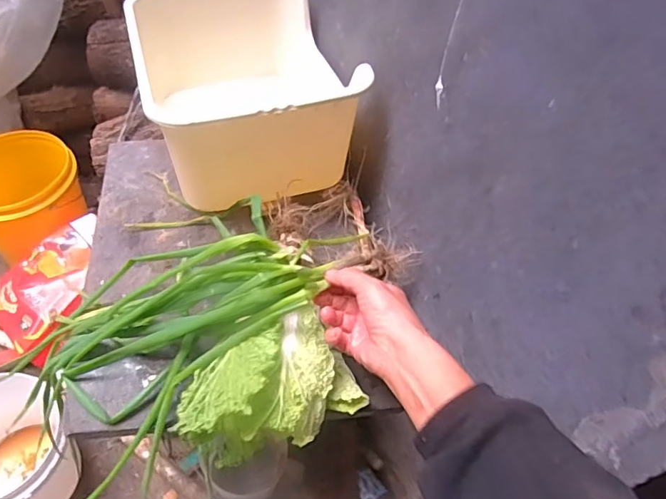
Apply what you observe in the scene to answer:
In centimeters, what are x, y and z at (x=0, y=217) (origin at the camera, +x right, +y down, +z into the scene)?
(-67.6, -6.5, 94.0)

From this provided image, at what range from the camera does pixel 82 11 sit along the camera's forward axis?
1053 millimetres

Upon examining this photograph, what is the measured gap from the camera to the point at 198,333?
20.73 inches

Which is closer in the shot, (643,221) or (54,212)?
(643,221)

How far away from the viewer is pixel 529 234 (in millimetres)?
477

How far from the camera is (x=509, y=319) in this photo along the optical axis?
1.721ft

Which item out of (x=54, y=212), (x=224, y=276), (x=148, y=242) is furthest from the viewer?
(x=54, y=212)

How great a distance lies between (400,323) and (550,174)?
17.2 centimetres

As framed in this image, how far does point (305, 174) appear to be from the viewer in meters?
0.702

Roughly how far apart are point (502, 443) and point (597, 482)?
58 millimetres

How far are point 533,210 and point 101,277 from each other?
498 millimetres

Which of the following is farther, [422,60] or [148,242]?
[148,242]

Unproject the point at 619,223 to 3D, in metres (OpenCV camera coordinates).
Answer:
(0.199, -0.018, 0.391)

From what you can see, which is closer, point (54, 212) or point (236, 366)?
point (236, 366)

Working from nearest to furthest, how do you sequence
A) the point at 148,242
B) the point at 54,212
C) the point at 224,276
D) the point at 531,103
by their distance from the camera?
1. the point at 531,103
2. the point at 224,276
3. the point at 148,242
4. the point at 54,212

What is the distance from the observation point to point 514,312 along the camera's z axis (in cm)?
51.6

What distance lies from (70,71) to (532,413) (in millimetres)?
1260

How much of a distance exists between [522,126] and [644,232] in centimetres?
13.2

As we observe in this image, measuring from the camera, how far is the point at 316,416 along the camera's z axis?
0.504 meters

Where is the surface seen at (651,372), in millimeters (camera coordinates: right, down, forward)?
(215, 85, 383)

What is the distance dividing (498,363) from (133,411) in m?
0.385

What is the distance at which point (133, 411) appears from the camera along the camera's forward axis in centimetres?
51.7

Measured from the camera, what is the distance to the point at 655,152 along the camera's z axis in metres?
0.359
